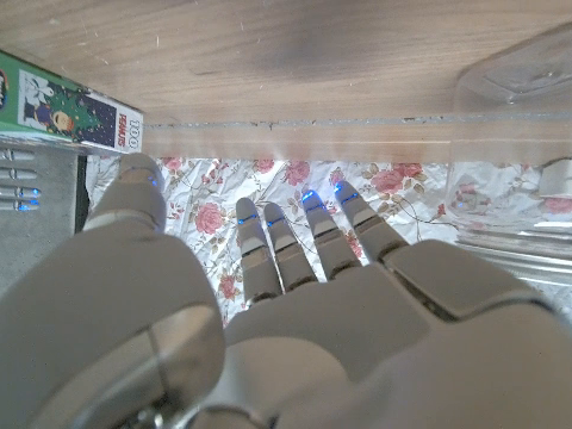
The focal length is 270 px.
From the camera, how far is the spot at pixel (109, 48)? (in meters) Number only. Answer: 0.21
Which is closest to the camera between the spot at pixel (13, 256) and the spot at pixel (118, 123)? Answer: spot at pixel (118, 123)
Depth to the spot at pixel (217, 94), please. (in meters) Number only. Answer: 0.28
